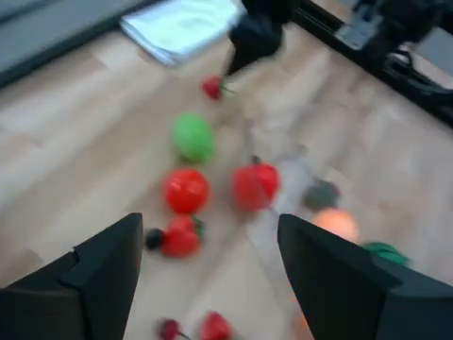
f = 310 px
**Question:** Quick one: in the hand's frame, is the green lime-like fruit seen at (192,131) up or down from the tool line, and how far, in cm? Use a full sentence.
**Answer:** The up/down offset of the green lime-like fruit seen at (192,131) from the tool axis, in the end effector's frame, is 2.6 centimetres down.

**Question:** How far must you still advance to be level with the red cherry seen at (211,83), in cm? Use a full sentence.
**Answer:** Depth-wise, along the approach, the red cherry seen at (211,83) lies in front of the fingers by 38.0 centimetres.

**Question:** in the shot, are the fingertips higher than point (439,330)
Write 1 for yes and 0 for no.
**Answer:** 1.

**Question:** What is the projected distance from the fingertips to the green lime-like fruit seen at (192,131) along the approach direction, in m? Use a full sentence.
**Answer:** In the gripper's forward direction, the gap from the tips to the green lime-like fruit seen at (192,131) measures 0.277 metres.

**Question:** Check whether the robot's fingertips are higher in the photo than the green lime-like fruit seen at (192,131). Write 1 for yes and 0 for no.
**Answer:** 0.

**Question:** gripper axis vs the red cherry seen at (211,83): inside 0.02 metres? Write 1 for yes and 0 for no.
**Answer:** 0

